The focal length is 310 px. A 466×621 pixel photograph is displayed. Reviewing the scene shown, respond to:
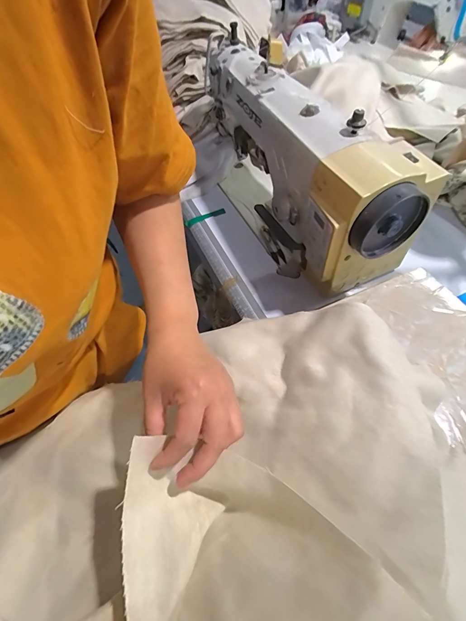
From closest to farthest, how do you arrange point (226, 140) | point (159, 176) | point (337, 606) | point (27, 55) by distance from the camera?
point (27, 55) < point (337, 606) < point (159, 176) < point (226, 140)

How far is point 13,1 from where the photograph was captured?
0.139 m

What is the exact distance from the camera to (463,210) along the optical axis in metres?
0.636

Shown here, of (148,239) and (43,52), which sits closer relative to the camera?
(43,52)

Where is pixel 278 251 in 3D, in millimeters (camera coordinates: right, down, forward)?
(89, -114, 607)

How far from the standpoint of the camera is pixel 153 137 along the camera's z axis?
0.840ft

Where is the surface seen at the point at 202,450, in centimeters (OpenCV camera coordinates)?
(-2.5, 11.5, 25.6)

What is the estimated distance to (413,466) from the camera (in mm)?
259

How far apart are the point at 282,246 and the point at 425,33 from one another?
1.068 meters

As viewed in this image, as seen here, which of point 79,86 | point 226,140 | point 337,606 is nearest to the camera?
point 79,86

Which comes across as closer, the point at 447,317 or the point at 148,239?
the point at 148,239

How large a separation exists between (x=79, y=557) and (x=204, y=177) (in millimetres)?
702

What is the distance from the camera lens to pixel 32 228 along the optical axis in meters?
0.182

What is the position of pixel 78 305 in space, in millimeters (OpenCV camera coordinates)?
(-113, -4, 228)

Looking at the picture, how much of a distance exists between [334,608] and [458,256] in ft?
1.942

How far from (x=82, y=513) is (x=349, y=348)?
322mm

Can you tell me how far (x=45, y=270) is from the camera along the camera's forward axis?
0.197 meters

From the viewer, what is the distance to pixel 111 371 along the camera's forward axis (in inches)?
17.60

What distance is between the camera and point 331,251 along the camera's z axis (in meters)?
0.429

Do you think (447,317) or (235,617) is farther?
(447,317)

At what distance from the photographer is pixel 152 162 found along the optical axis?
0.275 m

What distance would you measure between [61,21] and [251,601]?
385 millimetres

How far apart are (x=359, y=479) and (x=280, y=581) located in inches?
3.87
